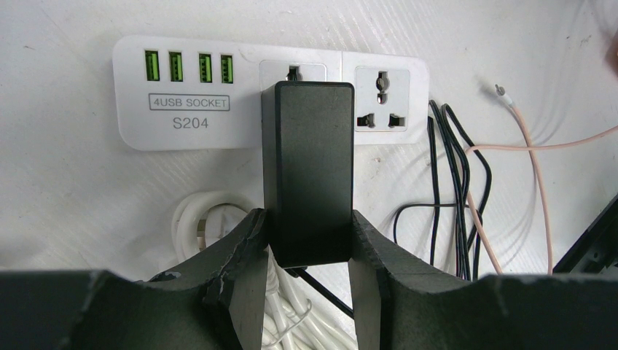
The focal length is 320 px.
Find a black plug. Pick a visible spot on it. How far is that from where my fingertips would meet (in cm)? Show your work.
Where the fingertips would meet: at (314, 212), depth ≈ 14.9 cm
Black plug: at (307, 168), depth ≈ 12.6 cm
Ahead = object depth - fingertip depth = 12.6 - 14.9 = -2.3 cm
Right of the fingertips ≈ -0.2 cm
Down from the fingertips ≈ -2.0 cm
Distance = sqrt(ahead^2 + right^2 + down^2) = sqrt((-2.3)^2 + (-0.2)^2 + (-2.0)^2) = 3.1 cm
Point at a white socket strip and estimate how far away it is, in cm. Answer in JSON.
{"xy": [182, 109], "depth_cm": 15.8}
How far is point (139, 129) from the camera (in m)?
0.15
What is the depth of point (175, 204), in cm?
16.7
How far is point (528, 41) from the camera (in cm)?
26.3
